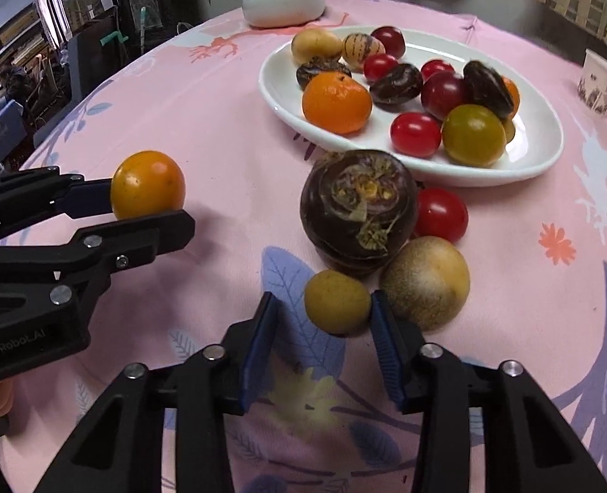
Point (405, 264) and point (206, 77): which is further from the camera?

point (206, 77)

Please estimate how far point (271, 71) lies from point (302, 45).

~3.8 cm

What's the range from the camera to point (271, 71)?

~19.2 cm

How far away from the viewer does point (504, 231) sit?

~13.4 cm

Distance of point (223, 409) from the lens?

~6.6 cm

Would you say point (223, 309) sits under 8.5 cm away from the camera?

no

How far does point (302, 45) lie from the point of view of this shot?

~19.2 cm

